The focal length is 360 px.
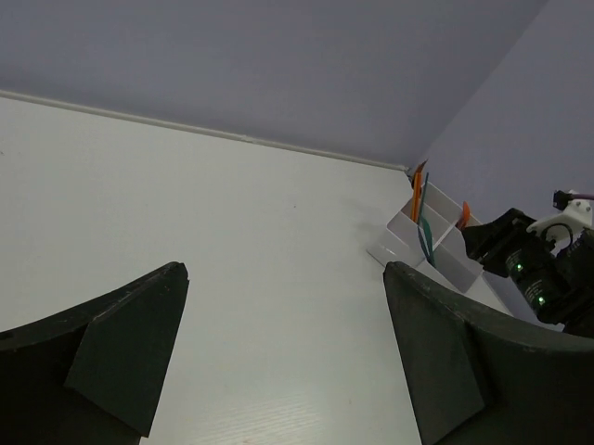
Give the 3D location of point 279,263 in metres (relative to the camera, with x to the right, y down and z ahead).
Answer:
(-0.032, 0.059, 0.592)

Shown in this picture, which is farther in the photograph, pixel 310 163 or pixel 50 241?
pixel 310 163

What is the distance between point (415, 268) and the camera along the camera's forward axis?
67.4 cm

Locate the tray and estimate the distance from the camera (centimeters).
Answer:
(401,243), 67.4 centimeters

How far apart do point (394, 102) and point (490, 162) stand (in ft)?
0.951

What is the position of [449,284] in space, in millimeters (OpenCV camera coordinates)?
(274, 103, 660)

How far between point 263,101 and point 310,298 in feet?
1.516

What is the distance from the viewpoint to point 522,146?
856 millimetres

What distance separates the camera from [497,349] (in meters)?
0.067

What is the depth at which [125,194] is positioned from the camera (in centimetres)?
55.5

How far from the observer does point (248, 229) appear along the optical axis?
61.7cm

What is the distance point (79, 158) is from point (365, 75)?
0.609 meters

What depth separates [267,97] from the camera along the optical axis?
2.607 ft

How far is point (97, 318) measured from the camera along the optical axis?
8.7 cm

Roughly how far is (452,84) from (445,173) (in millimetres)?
241

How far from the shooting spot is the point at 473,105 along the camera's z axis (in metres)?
0.967

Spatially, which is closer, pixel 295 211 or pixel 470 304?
pixel 470 304

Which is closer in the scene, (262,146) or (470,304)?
(470,304)
